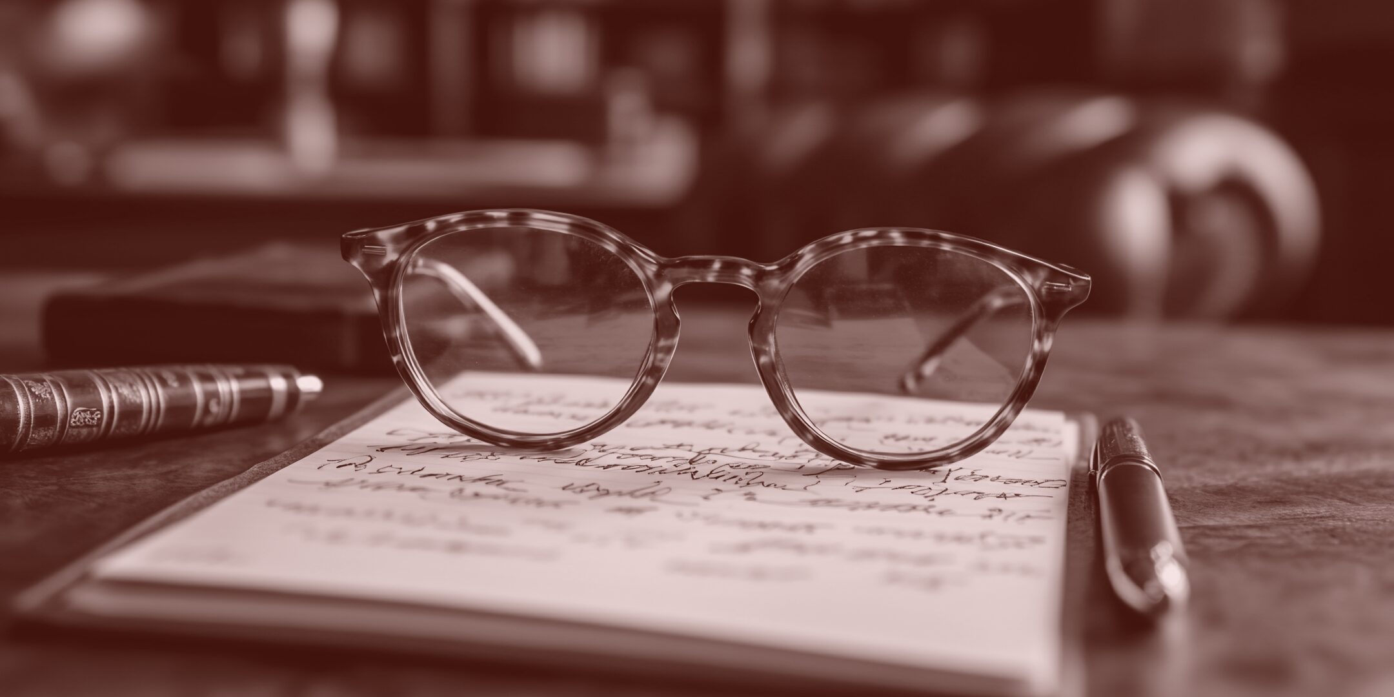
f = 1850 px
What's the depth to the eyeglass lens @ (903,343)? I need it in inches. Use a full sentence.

Along the camera's viewing axis, the eyeglass lens @ (903,343) is 15.4 inches out.

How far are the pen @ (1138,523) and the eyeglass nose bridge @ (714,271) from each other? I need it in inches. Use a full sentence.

Going straight from the pen @ (1138,523) to the eyeglass nose bridge @ (714,271) covers 4.4 inches.

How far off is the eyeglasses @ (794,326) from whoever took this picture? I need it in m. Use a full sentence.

The distance from the camera to the eyeglasses @ (794,326) is 0.385 metres.

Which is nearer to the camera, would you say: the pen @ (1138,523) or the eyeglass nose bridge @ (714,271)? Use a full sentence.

Comparing the pen @ (1138,523) with the eyeglass nose bridge @ (714,271), the nearer to the camera is the pen.

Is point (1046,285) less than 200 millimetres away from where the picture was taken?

no

